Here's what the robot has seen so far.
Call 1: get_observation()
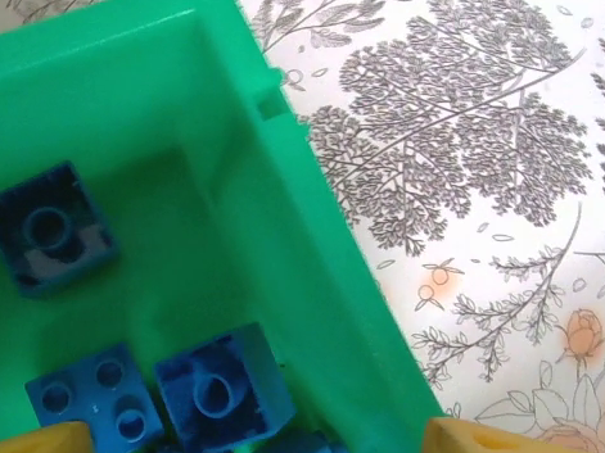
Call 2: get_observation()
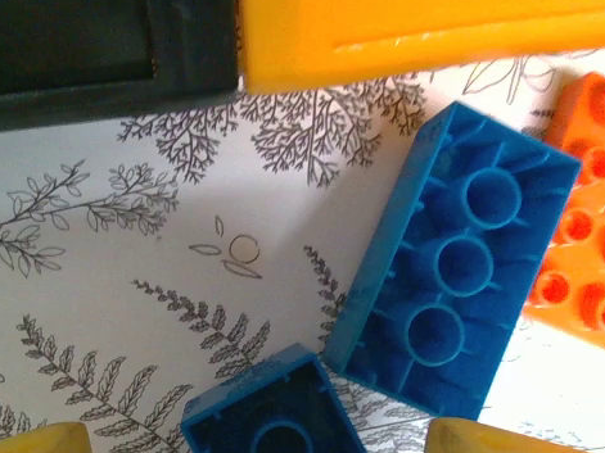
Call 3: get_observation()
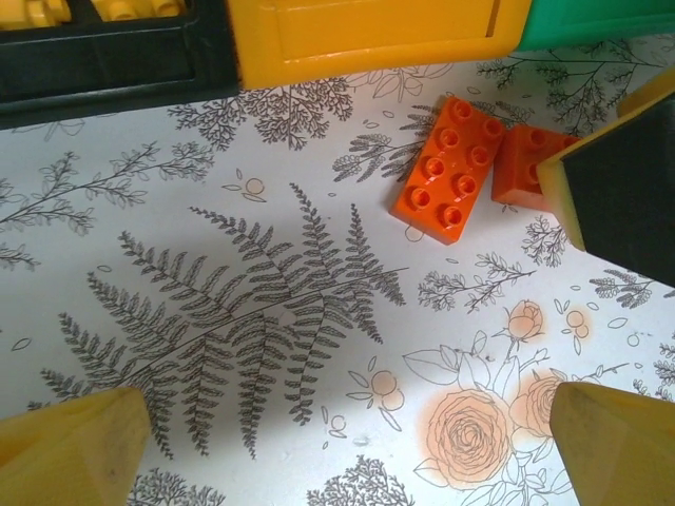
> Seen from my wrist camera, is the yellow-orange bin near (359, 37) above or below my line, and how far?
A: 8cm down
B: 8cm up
B
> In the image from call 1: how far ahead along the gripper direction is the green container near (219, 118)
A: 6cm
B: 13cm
A
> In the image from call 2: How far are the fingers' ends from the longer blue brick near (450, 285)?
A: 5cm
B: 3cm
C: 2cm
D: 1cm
A
